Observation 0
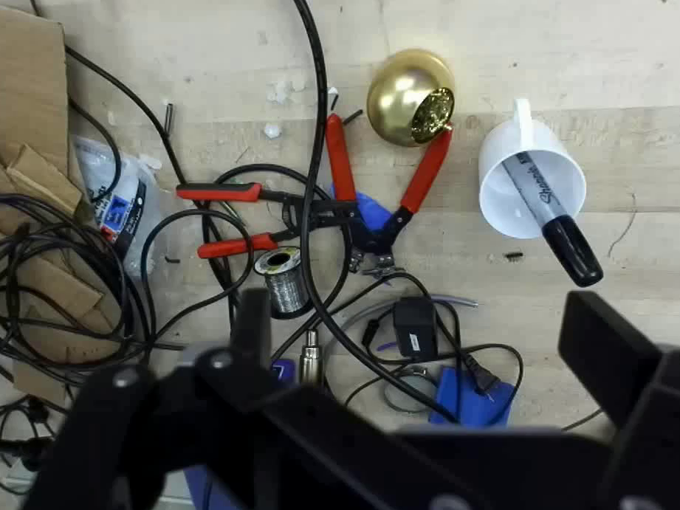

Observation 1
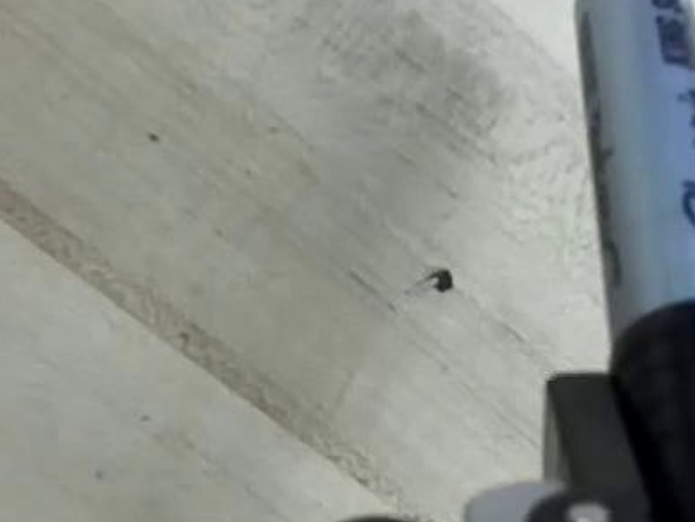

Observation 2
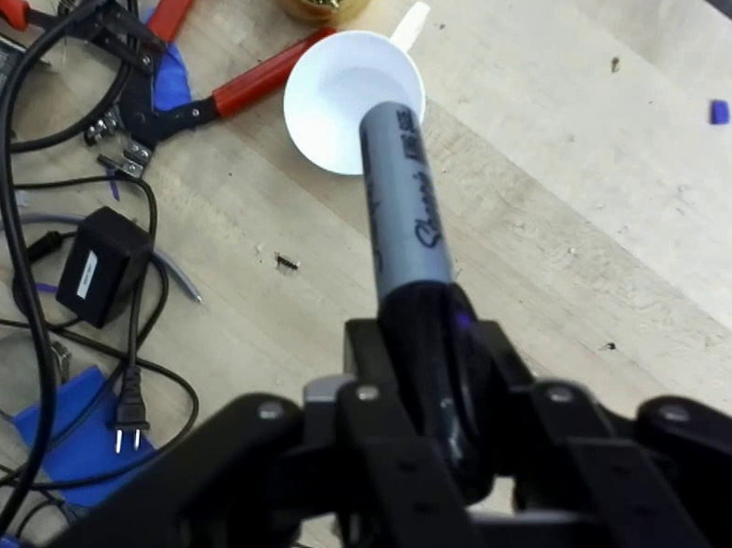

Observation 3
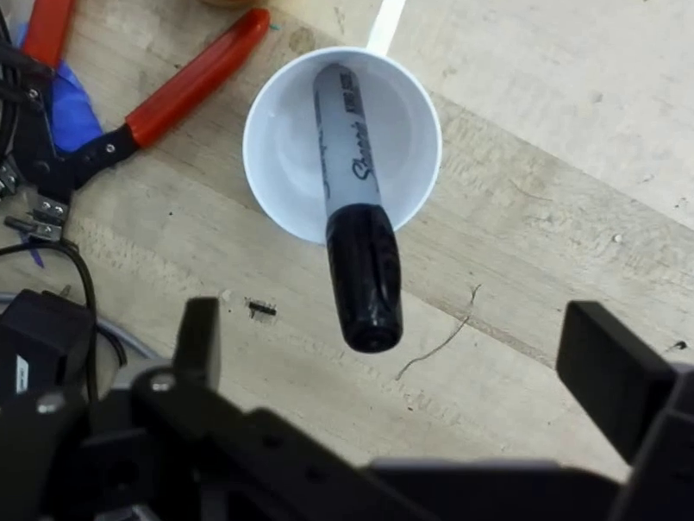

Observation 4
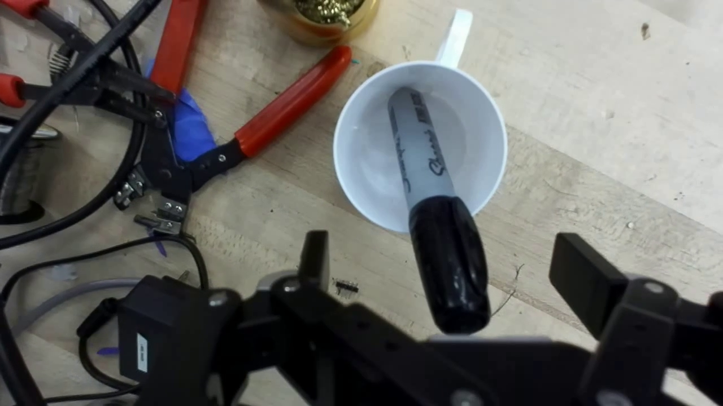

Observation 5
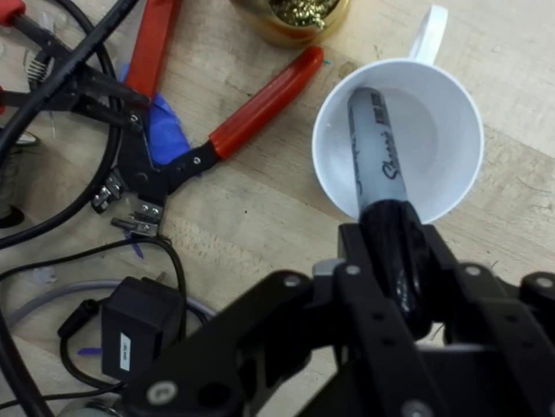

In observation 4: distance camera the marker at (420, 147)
Approximately 18.6 centimetres.
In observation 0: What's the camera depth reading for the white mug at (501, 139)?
Approximately 42.2 centimetres.
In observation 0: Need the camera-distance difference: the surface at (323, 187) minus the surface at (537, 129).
Approximately 8.8 centimetres.
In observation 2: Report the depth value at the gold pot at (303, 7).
Approximately 39.4 centimetres.
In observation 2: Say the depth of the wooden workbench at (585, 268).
Approximately 43.4 centimetres.
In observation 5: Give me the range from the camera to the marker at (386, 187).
Approximately 16.6 centimetres.
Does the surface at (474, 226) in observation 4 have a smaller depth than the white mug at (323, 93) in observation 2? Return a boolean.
True
